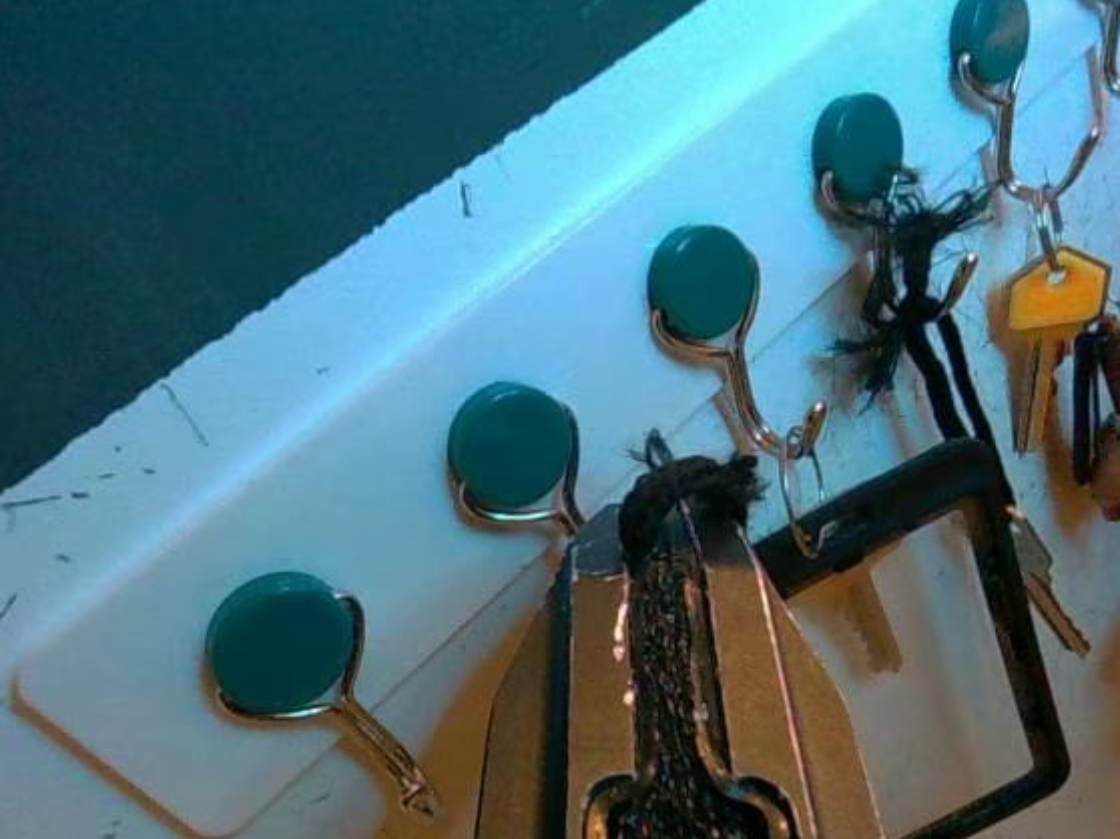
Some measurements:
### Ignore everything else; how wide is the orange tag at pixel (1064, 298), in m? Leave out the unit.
0.020

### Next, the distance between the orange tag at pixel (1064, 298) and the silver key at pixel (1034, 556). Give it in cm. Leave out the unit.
5.8

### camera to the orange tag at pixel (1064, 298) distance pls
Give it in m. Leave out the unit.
0.179

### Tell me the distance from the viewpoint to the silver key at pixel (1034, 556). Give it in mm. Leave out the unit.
179

